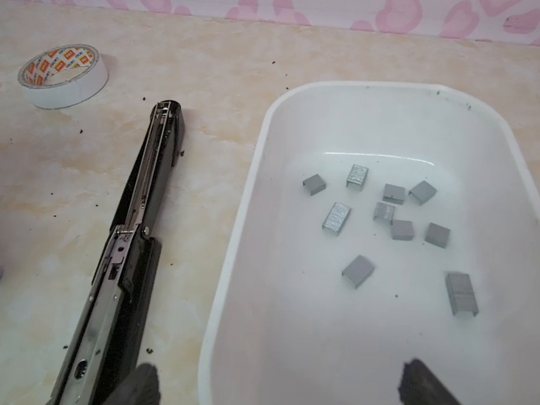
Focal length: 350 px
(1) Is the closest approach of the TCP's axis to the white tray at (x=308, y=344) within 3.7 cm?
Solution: No.
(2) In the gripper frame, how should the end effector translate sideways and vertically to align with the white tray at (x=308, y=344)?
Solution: Move 0.021 m right and 0.087 m down.
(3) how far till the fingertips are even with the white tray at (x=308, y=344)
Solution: Still 0.083 m.
